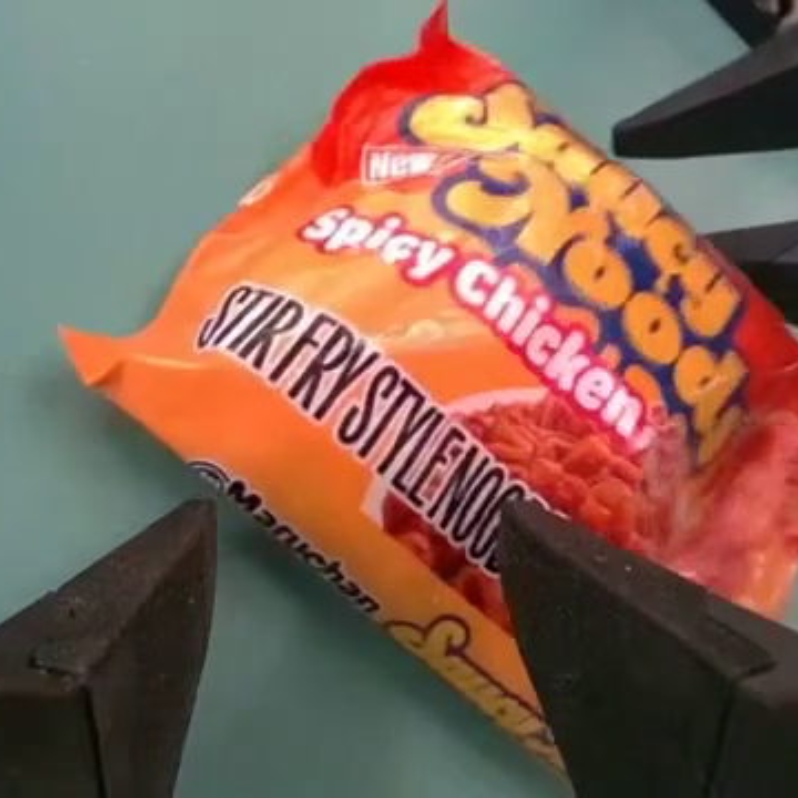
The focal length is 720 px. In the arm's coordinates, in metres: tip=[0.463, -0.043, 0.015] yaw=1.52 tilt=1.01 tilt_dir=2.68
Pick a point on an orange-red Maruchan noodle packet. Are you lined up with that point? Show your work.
Orange-red Maruchan noodle packet: at (453, 340)
Where the gripper would land, going straight down: (360, 531)
Gap right in the image: about 0.002 m
Gap up in the image: about 0.023 m
Image right, in the arm's axes = (cos(yaw), sin(yaw)) = (cos(1.52), sin(1.52)) = (0.051, 0.999)
Image up, in the arm's axes = (-sin(yaw), cos(yaw)) = (-0.999, 0.051)
Move = gap right * image right + gap up * image up = 0.002 * (0.051, 0.999) + 0.023 * (-0.999, 0.051) = (-0.023, 0.003) m
Goal = tip + move = (0.463, -0.043) + (-0.023, 0.003) = (0.440, -0.040) m
Distance to move = sqrt((-0.023)^2 + 0.003^2) = 0.023 m
Lined up (within 0.02 m)? 0.023 >= 0.02, so no
